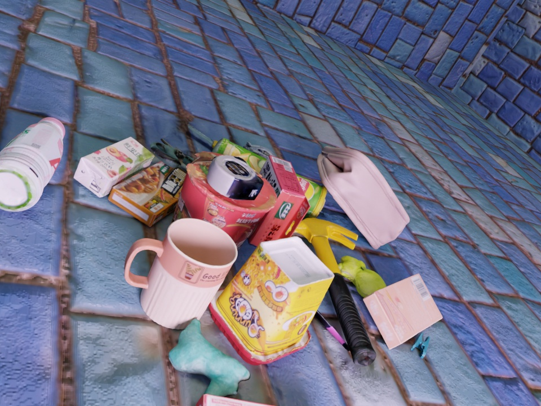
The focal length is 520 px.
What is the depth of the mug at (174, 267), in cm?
59.7
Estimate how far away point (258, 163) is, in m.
0.907
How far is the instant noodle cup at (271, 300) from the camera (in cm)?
63.3
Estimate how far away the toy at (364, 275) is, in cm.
86.0
